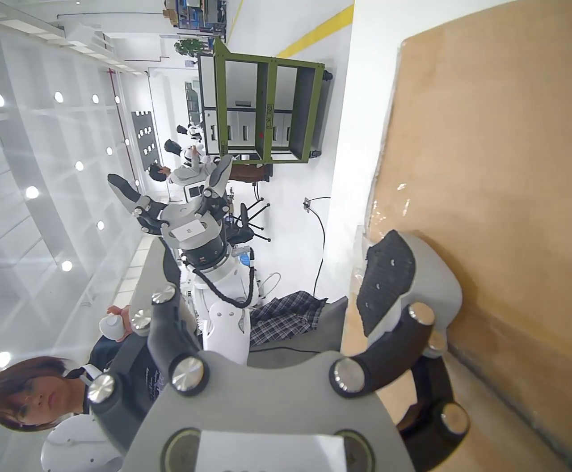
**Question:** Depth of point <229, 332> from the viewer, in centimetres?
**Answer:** 33.8 cm

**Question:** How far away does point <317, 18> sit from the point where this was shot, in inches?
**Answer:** 53.0 in

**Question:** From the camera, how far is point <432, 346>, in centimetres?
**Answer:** 7.1 cm

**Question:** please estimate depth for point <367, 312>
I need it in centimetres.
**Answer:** 9.1 cm

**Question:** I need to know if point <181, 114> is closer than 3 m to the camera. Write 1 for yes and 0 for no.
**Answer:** 0

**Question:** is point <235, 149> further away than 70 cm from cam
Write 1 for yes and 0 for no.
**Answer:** 1

